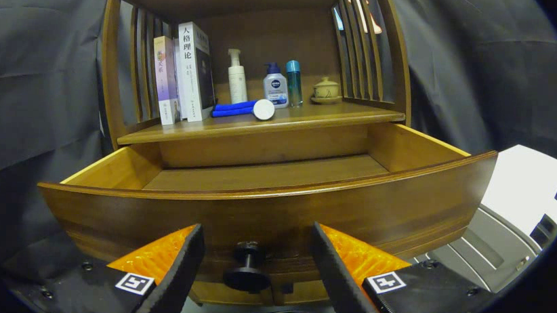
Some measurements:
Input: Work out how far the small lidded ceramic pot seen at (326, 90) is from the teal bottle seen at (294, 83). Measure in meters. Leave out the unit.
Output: 0.090
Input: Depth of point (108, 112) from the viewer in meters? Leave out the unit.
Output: 0.319
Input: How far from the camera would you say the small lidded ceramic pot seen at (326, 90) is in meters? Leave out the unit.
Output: 0.570
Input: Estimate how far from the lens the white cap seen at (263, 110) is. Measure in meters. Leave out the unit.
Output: 0.373
